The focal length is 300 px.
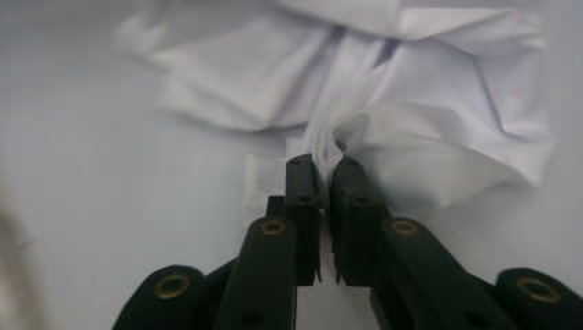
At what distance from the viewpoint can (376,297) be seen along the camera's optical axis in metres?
0.08

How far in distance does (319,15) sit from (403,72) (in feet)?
0.17

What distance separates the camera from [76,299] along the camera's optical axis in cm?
13.0

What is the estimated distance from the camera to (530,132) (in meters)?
0.12

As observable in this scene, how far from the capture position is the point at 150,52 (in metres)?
0.16

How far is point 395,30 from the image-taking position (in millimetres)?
141

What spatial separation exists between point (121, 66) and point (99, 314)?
12.6 centimetres

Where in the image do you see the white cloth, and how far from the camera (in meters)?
[442,124], 0.126 meters

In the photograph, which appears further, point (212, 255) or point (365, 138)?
point (212, 255)

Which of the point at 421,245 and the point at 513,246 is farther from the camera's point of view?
the point at 513,246

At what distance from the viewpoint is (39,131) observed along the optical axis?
0.16 metres

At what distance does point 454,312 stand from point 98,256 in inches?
5.73

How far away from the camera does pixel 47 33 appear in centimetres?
17.8

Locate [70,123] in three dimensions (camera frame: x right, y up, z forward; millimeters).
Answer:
(-116, 22, 156)

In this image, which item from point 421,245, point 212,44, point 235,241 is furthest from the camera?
point 212,44

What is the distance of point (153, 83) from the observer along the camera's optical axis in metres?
0.16

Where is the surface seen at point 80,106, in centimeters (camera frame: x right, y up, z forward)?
(-11.3, 3.1, 15.9)

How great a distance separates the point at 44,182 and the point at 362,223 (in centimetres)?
15.8
